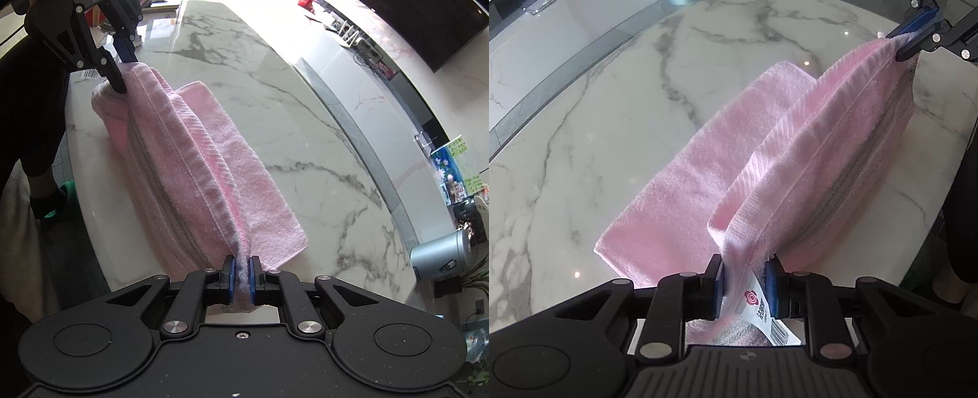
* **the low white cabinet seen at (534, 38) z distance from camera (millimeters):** 1032
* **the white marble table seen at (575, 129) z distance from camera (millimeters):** 416
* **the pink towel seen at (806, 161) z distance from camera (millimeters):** 159
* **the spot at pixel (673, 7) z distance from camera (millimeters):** 1327
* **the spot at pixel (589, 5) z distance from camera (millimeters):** 1126
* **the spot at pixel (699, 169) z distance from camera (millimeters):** 325
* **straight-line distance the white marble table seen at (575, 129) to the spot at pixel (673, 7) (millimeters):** 1259
